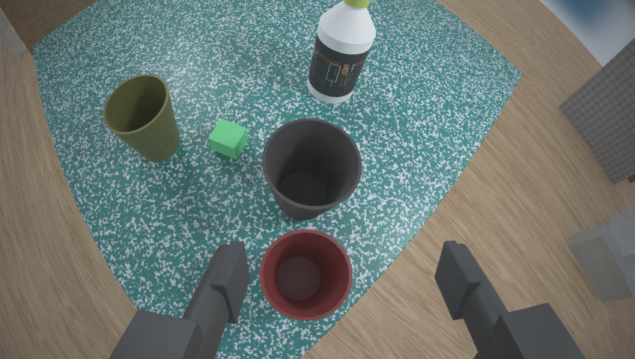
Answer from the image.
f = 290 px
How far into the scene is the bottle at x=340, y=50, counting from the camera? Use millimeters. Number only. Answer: 304
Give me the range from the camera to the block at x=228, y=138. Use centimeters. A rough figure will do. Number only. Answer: 32
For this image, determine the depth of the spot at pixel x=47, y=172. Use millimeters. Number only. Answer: 840
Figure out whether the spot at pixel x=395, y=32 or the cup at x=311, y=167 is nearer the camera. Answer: cup at x=311, y=167
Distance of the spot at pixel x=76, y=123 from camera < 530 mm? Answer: yep
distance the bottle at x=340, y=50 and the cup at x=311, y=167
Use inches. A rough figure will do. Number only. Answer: 6
